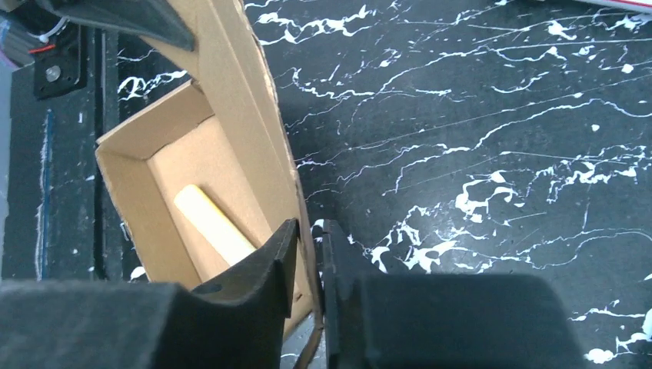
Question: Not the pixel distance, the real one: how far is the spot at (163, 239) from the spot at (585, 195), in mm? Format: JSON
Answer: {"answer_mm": 321}

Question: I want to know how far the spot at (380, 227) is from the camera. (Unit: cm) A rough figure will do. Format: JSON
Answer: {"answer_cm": 26}

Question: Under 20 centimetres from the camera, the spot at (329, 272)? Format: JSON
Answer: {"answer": true}

